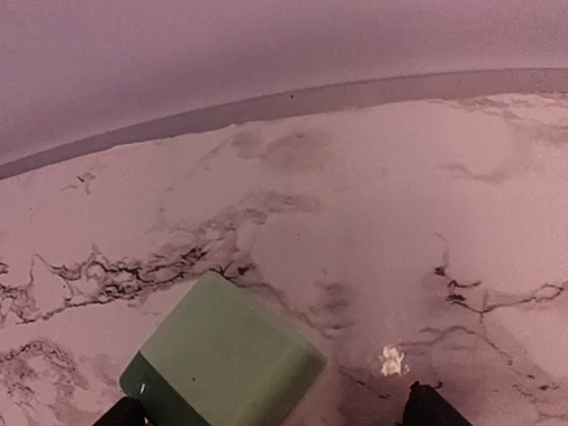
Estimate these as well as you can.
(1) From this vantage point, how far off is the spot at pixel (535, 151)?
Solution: roughly 12.3 cm
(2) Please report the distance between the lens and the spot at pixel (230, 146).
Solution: roughly 16.2 cm
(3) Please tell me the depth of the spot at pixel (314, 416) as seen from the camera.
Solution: roughly 10.4 cm
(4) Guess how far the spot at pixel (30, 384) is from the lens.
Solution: roughly 13.3 cm
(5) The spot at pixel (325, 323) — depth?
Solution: roughly 11.7 cm
